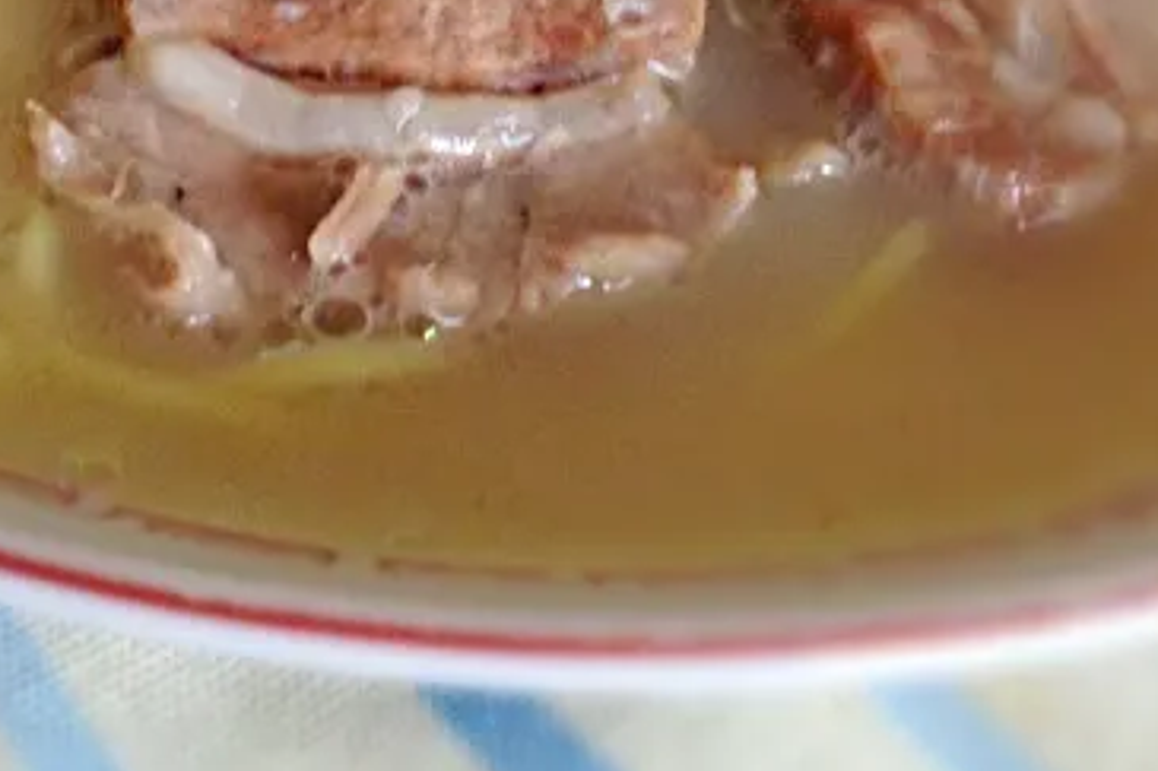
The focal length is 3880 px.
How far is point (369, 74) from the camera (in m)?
0.324
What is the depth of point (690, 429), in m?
0.302
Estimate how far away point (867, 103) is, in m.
0.323
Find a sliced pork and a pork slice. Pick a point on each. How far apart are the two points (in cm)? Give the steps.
Sliced pork: pixel (394, 106), depth ≈ 32.1 cm
Pork slice: pixel (375, 217), depth ≈ 31.3 cm
Difference across the image ≈ 0.9 cm
Depth difference = 32.1 − 31.3 = 0.8 cm
Total distance = √(difference across the image² + depth difference²) = √(0.9² + 0.8²) = 1.2 cm
